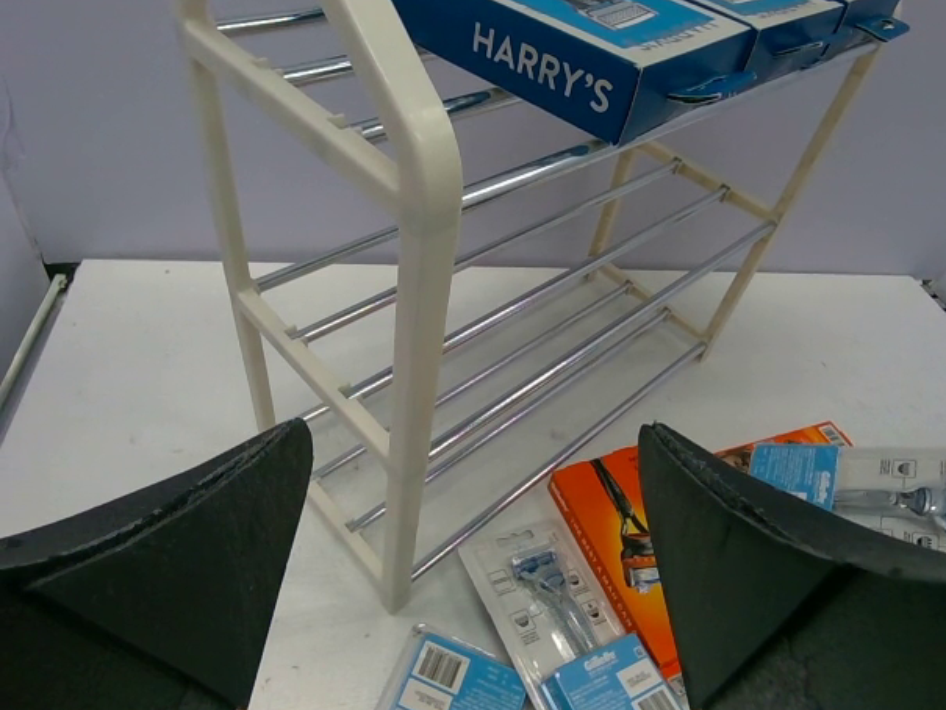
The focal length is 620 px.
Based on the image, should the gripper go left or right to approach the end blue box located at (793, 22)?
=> Right
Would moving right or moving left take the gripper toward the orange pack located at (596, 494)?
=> Right
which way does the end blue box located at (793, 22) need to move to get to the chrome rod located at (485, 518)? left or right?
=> Left
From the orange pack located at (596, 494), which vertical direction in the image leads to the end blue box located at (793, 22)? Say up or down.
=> Up
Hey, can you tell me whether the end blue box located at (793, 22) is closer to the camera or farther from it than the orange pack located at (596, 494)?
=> Closer
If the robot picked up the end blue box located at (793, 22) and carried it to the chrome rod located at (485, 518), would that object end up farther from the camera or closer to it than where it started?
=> Farther
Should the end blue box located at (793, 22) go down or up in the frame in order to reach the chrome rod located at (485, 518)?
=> Down
